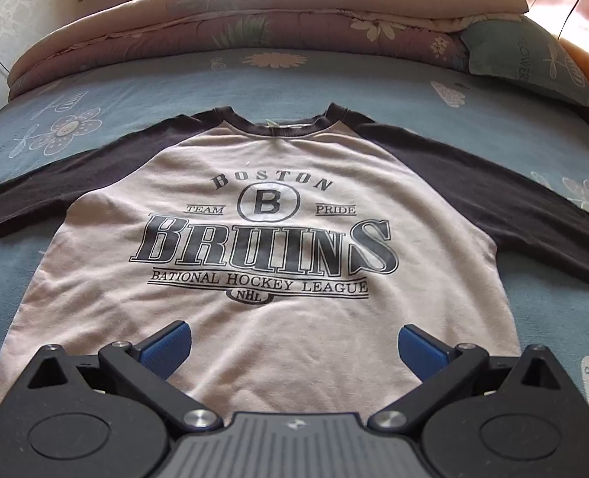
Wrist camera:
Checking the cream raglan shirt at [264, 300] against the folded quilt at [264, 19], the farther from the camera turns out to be the folded quilt.
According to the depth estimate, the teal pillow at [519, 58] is 22.6 in from the camera.
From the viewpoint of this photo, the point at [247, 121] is 16.7 in away.
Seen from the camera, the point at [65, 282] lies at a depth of 9.6 in.
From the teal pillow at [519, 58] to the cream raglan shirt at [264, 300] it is 33.6 in.
